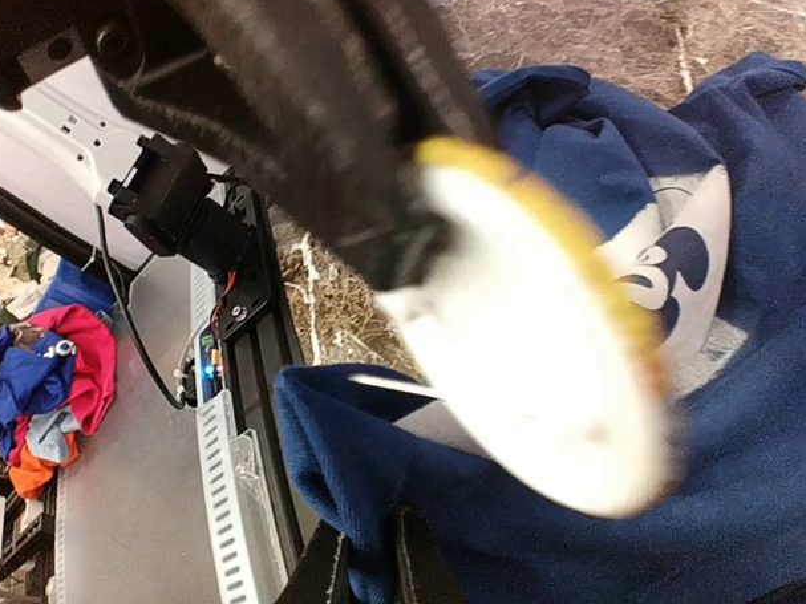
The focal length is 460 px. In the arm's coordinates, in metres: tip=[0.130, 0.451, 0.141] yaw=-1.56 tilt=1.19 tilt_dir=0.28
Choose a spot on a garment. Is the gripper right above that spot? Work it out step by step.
Garment: at (726, 538)
Spot straight below the gripper: (527, 540)
Error right in the picture ≈ 0.082 m
Error up in the picture ≈ -0.020 m
Picture right, in the arm's axes = (cos(yaw), sin(yaw)) = (cos(-1.56), sin(-1.56)) = (0.011, -1.000)
Picture up, in the arm's axes = (-sin(yaw), cos(yaw)) = (1.000, 0.011)
Move = error right × picture right + error up × picture up = 0.082 × (0.011, -1.000) + (-0.020) × (1.000, 0.011) = (-0.019, -0.082) m
New position = tip + move = (0.130, 0.451) + (-0.019, -0.082) = (0.111, 0.369) m
Distance to move = √((-0.019)² + (-0.082)²) = 0.084 m
Lined up (within 0.02 m)? 0.084 ≥ 0.02, so no
